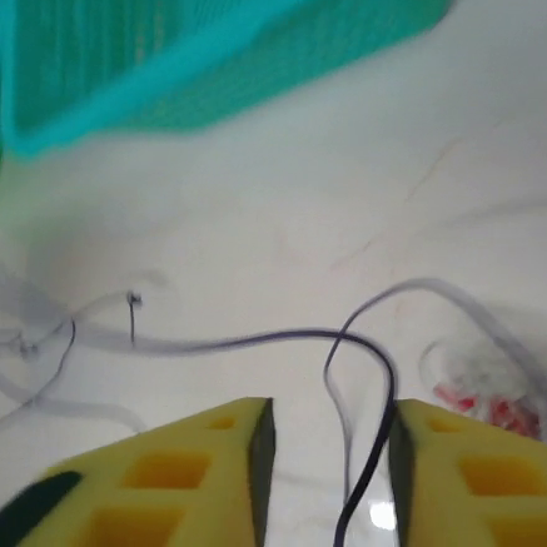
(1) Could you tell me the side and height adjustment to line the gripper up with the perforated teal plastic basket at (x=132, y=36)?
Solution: left: 0.134 m, then up: 0.051 m
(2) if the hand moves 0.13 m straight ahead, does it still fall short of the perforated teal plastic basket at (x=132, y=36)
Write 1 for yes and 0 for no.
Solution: 1
